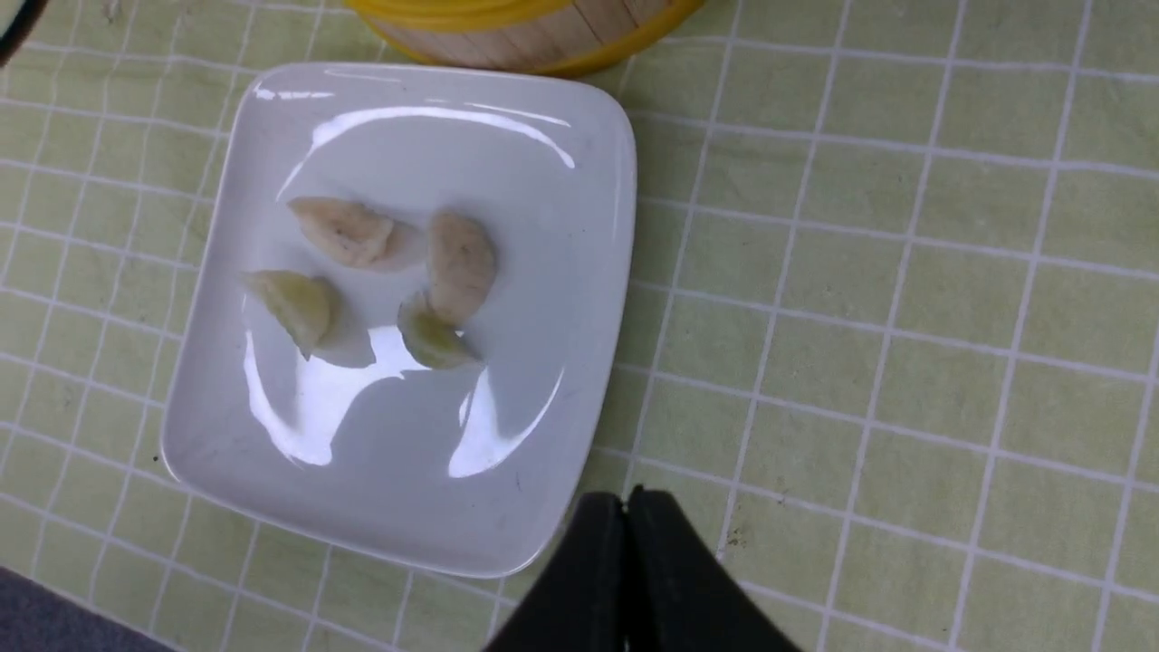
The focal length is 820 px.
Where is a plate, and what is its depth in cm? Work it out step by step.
Pixel: (404, 460)
Endpoints: (351, 548), (464, 70)
Span in pixels = sqrt((464 - 351)^2 + (548 - 70)^2) = 491 px
True span ≈ 23.8 cm
Depth = focal length * true span / span in pixels = 820 * 23.8 / 491 = 39.7 cm
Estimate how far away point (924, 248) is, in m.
0.345
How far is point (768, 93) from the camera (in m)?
0.376
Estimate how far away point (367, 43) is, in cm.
45.2
